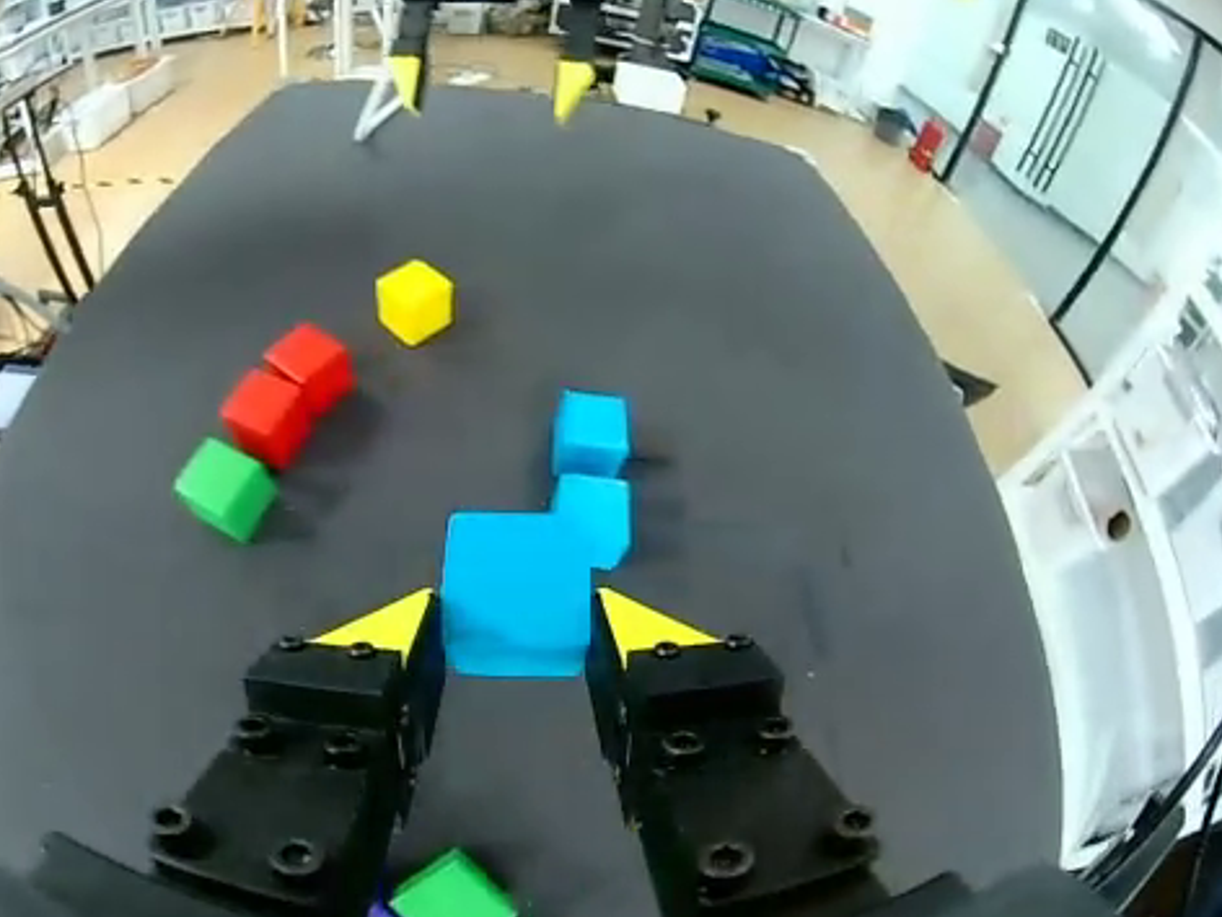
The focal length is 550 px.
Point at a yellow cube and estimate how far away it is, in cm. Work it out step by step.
Pixel: (418, 299)
Edge pixels: (381, 322), (450, 280)
Apparent size = sqrt((450 - 381)**2 + (322 - 280)**2) = 81 px
True size ~ 4.6 cm
Distance = focal length * true size / apparent size = 550 * 4.6 / 81 = 31.2 cm
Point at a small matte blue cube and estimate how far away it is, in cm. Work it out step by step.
Pixel: (588, 428)
Edge pixels: (555, 433), (627, 433)
Apparent size = 627 - 555 = 72 px
True size ~ 3.3 cm
Distance = focal length * true size / apparent size = 550 * 3.3 / 72 = 25.2 cm
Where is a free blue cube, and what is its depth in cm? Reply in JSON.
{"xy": [513, 597], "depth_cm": 10.2}
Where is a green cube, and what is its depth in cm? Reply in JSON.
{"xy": [226, 488], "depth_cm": 20.1}
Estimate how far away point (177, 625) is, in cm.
18.5
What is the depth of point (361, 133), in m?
0.462
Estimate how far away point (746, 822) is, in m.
0.045
